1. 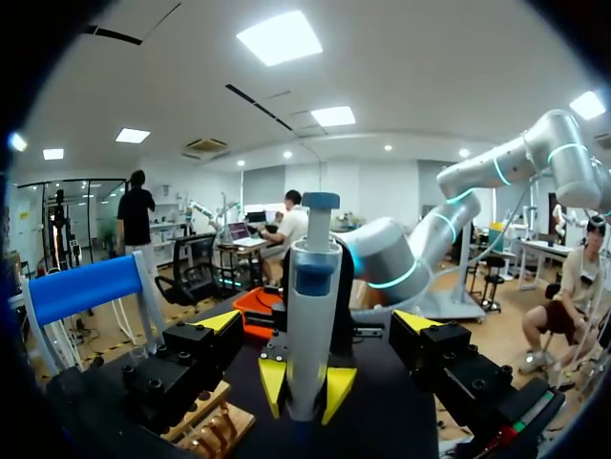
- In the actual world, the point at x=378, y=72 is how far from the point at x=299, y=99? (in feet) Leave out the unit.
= 3.8
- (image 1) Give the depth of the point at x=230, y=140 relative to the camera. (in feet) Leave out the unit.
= 11.4
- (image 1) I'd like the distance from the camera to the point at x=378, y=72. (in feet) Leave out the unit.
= 5.1
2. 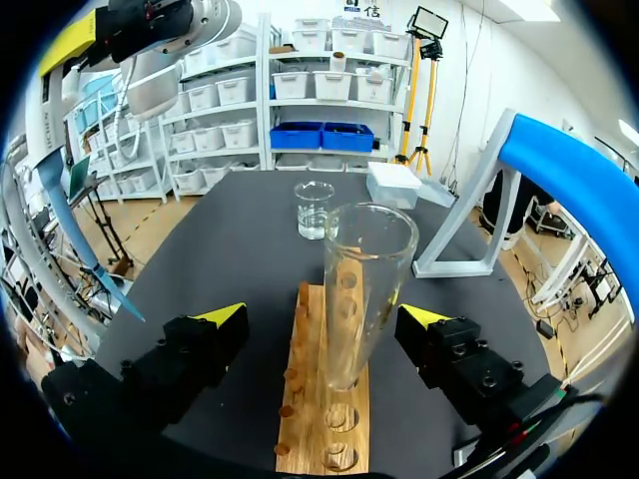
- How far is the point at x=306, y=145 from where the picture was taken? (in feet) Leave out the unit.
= 5.3
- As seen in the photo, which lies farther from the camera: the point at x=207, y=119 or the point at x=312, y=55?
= point at x=207, y=119
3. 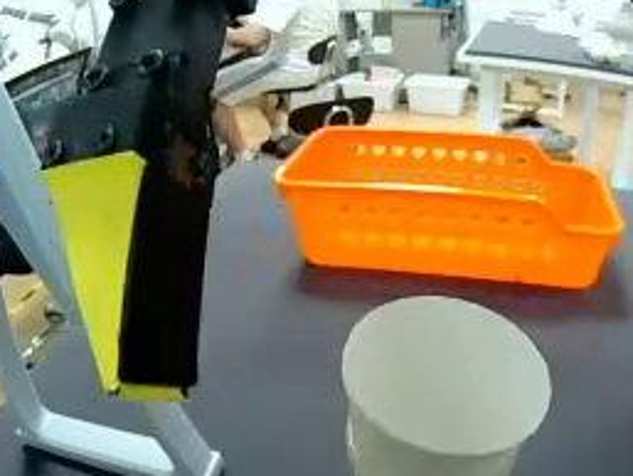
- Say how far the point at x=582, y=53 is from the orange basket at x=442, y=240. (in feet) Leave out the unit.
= 5.6
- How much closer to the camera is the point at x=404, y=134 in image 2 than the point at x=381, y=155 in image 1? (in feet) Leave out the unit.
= 10.2
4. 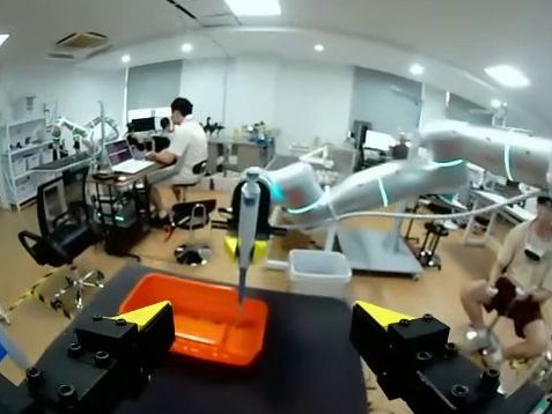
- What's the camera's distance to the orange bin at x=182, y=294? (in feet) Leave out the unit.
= 1.7
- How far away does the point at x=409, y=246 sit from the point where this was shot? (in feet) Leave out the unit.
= 8.3
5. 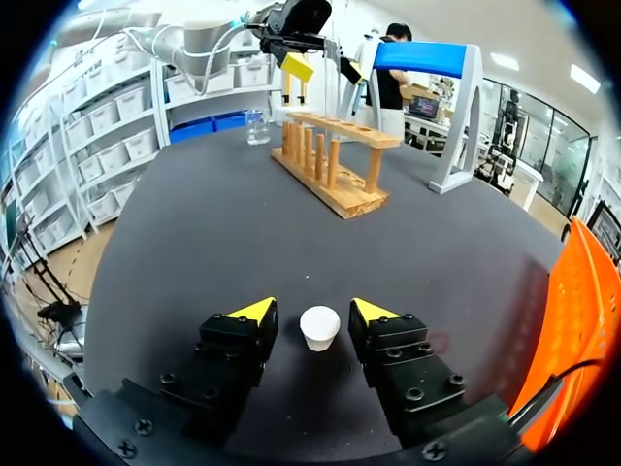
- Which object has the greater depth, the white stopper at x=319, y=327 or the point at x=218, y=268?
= point at x=218, y=268
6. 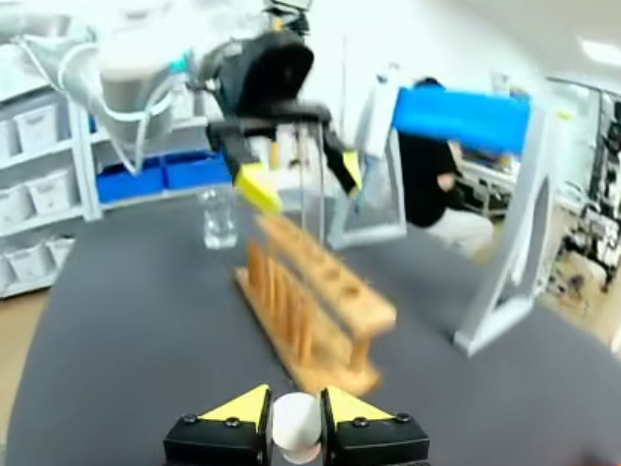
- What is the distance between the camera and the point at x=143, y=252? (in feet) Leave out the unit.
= 1.7
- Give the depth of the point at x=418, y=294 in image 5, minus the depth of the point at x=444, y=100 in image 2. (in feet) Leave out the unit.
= -5.0
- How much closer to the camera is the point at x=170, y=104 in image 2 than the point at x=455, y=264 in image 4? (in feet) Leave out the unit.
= 6.6
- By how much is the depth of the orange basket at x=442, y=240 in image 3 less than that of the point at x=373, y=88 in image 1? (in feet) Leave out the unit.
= 4.9
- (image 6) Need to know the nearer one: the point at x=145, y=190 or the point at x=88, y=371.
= point at x=88, y=371
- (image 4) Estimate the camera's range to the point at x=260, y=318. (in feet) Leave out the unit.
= 1.6
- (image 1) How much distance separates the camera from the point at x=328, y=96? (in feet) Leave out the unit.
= 7.1
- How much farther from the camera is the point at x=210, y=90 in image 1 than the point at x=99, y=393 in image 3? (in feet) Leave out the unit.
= 4.3
